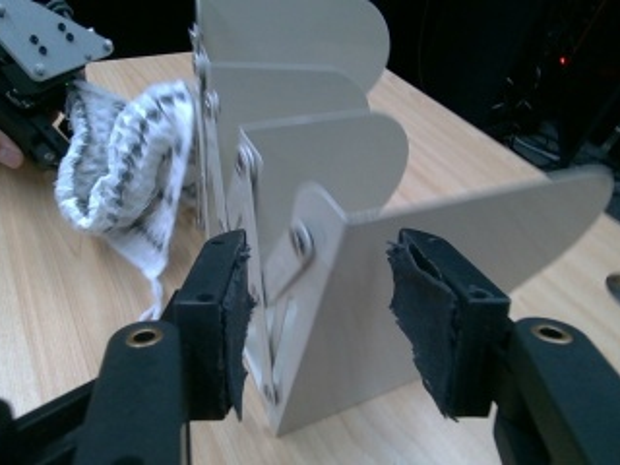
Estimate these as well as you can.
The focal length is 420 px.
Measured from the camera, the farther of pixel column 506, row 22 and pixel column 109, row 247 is pixel column 506, row 22.
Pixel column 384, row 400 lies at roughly 26.2 cm from the camera.
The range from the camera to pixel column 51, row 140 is 28.0 cm.
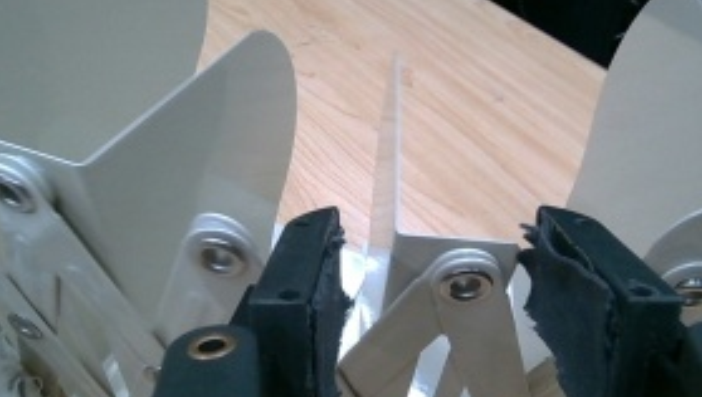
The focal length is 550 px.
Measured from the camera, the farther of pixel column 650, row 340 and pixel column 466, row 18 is pixel column 466, row 18.
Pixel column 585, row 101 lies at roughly 43.6 cm from the camera.
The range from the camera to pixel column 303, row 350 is 7.1 cm.
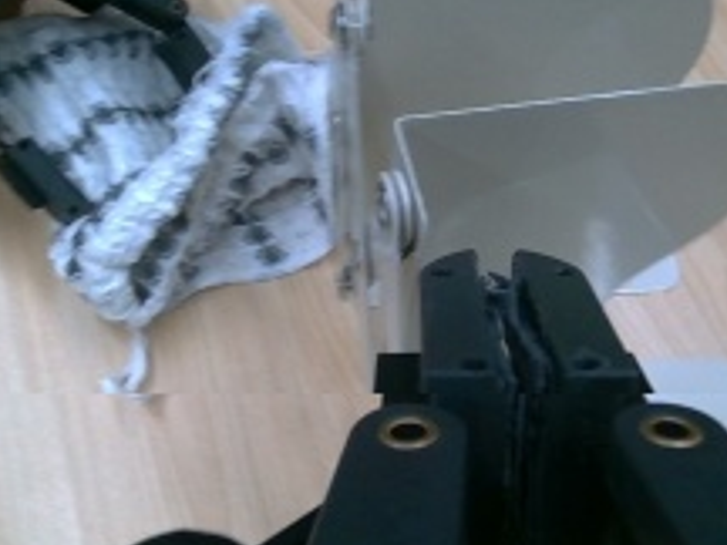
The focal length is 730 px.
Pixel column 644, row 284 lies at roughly 29.2 cm from the camera.
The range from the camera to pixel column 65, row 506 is 24.7 cm.
